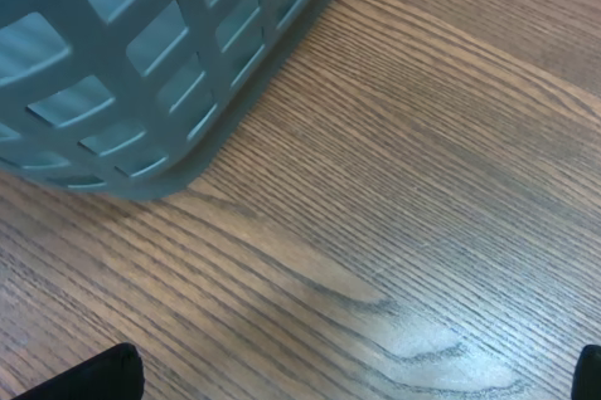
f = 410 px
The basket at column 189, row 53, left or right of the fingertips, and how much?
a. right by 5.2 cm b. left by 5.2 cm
b
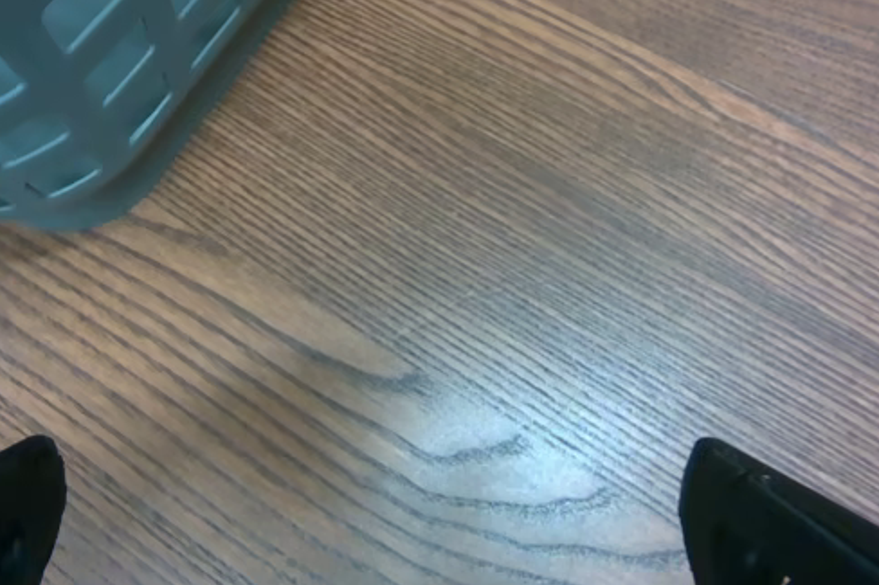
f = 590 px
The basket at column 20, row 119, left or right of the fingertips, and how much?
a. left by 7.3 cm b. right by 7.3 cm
a
